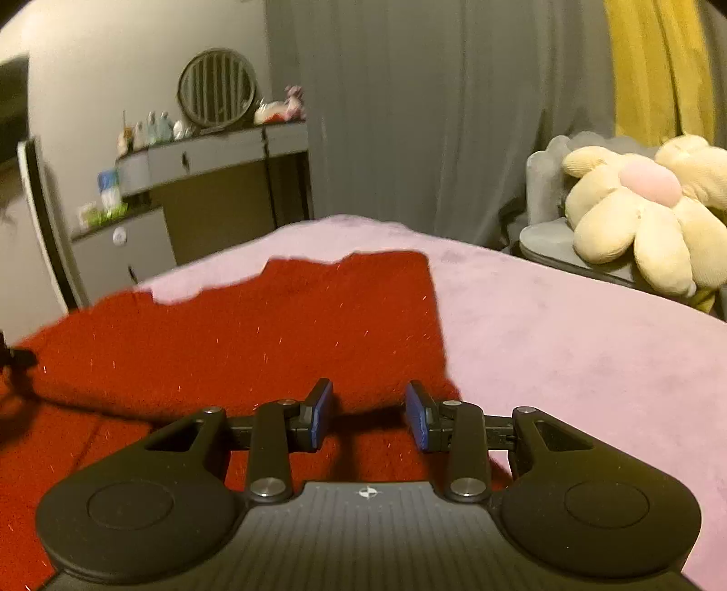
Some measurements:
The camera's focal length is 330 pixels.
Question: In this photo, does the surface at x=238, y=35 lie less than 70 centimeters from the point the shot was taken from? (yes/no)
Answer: no

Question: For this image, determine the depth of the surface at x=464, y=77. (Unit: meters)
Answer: 0.895 meters

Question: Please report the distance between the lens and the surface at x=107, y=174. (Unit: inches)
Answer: 44.0 inches

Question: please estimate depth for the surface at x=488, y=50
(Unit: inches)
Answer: 31.3 inches

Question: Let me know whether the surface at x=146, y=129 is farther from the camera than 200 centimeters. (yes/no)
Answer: no

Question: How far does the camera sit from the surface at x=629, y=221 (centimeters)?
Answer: 50.6 centimeters

